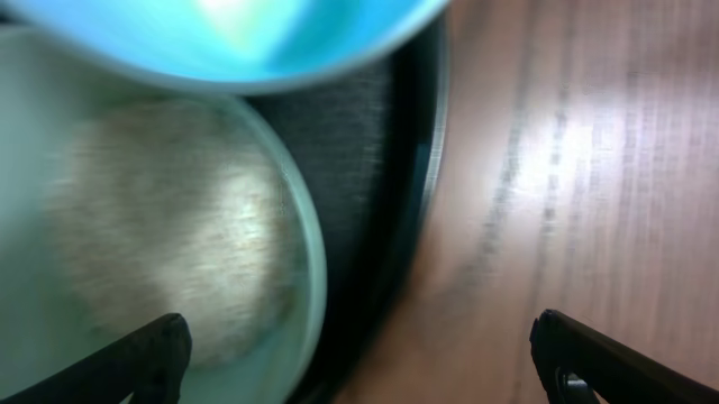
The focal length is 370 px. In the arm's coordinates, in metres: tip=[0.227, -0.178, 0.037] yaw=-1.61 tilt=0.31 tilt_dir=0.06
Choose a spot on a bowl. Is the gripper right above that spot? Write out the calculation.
Bowl: pixel (58, 90)
Where the gripper would land: (362, 284)
Gap right in the picture ≈ -0.098 m
Gap up in the picture ≈ 0.065 m
Picture right, in the arm's axes = (cos(yaw), sin(yaw)) = (cos(-1.61), sin(-1.61)) = (-0.039, -0.999)
Picture up, in the arm's axes = (-sin(yaw), cos(yaw)) = (0.999, -0.039)
Move = gap right × picture right + gap up × picture up = -0.098 × (-0.039, -0.999) + 0.065 × (0.999, -0.039) = (0.069, 0.095) m
New position = tip + move = (0.227, -0.178) + (0.069, 0.095) = (0.296, -0.083) m
Distance to move = √(0.069² + 0.095²) = 0.117 m
Lined up (within 0.02 m)? 0.117 ≥ 0.02, so no
